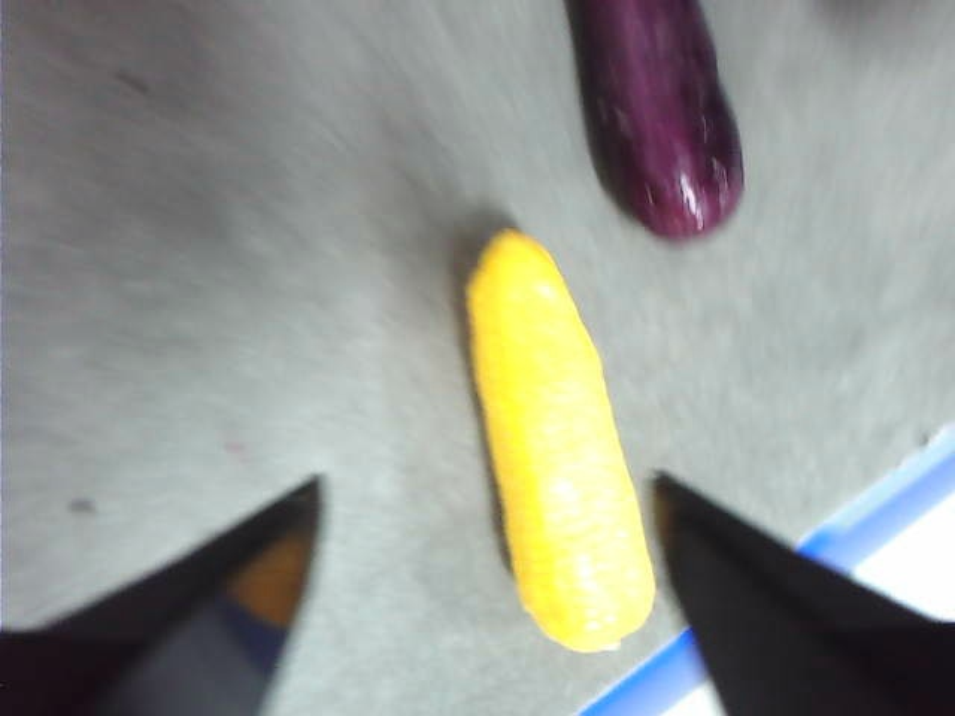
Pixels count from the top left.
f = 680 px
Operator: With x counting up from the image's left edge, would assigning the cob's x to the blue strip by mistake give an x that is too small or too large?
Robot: too small
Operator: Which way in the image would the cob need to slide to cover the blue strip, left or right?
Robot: right
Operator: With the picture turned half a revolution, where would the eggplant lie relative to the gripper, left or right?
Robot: left
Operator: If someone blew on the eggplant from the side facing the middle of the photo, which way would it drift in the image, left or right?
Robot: right
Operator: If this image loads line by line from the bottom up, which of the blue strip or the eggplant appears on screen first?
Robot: the blue strip
